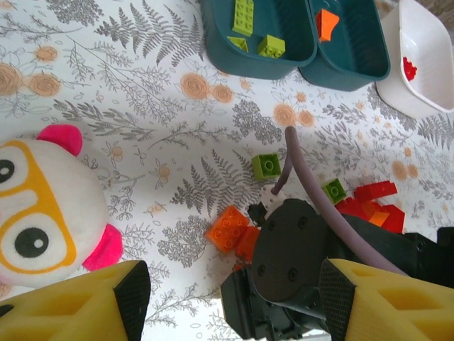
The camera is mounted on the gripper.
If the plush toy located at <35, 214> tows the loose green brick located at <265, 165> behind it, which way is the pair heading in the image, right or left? left
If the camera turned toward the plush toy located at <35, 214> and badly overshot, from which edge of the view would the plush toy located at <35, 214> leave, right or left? right
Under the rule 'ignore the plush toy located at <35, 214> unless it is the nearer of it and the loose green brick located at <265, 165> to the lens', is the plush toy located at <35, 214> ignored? no
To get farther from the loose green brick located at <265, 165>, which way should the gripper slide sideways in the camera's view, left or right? left
